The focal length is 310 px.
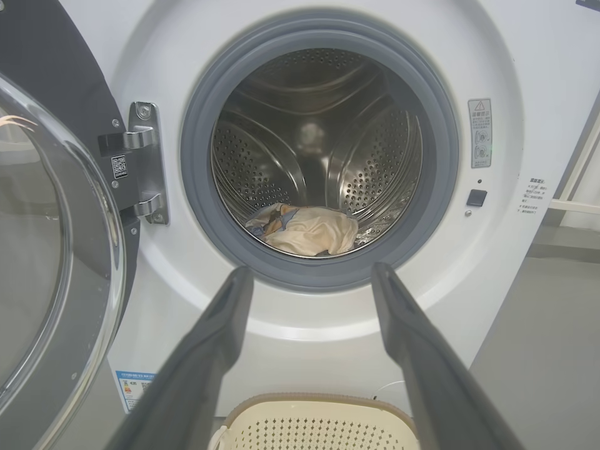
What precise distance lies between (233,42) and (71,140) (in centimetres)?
19.3

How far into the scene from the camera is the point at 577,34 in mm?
281

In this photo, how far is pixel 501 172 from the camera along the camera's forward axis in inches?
13.91

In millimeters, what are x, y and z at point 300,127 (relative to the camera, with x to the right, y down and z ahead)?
(5, -210, 669)

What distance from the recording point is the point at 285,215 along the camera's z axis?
56.0 cm

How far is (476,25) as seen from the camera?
0.29 m

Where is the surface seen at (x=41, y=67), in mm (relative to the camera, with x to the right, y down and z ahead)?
(-175, -107, 214)

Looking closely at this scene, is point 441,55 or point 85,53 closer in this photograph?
point 85,53

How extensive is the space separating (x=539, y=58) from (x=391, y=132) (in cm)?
39.2

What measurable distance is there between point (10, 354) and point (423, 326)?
295mm

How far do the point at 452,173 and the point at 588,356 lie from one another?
82.0 cm

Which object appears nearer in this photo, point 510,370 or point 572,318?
point 510,370

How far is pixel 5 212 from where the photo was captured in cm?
19.5

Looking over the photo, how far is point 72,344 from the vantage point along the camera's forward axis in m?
0.24

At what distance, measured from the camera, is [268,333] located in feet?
1.43

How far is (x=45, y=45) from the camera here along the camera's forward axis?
0.21m

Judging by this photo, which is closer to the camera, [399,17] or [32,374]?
[32,374]
